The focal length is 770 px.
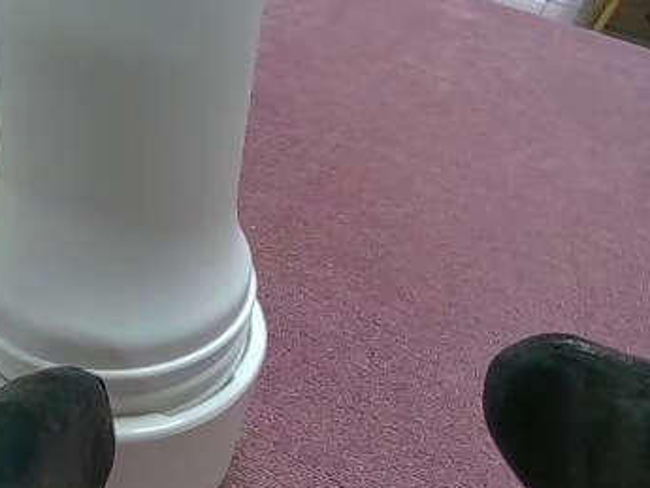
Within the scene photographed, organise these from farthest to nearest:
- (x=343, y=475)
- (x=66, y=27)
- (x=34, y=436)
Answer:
(x=343, y=475) → (x=66, y=27) → (x=34, y=436)

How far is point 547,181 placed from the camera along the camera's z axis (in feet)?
1.185

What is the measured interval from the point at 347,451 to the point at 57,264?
0.361ft

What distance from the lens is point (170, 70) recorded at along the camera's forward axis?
0.105 metres

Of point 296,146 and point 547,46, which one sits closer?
point 296,146

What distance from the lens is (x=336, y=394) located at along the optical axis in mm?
217

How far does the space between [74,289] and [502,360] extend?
0.067 m

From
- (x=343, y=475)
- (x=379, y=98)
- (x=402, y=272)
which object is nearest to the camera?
(x=343, y=475)

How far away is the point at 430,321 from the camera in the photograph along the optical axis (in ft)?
0.836

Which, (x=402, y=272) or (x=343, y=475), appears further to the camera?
(x=402, y=272)

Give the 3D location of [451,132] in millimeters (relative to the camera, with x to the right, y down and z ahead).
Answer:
(60, -53, 381)

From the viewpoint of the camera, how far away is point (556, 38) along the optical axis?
53.2cm

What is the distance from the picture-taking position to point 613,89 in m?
0.478

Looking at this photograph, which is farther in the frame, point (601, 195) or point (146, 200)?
point (601, 195)

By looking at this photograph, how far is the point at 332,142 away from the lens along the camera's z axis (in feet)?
1.130

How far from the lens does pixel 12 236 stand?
0.120 m

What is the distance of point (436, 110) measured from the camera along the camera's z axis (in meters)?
0.398

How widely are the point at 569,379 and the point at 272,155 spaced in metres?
0.245

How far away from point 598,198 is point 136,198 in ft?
0.946

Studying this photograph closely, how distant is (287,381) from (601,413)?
0.467 feet

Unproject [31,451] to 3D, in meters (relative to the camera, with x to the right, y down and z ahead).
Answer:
(-0.028, 0.020, 0.070)

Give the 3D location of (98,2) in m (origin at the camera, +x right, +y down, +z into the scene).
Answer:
(-0.029, -0.031, 0.098)

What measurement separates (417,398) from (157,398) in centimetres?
11.0
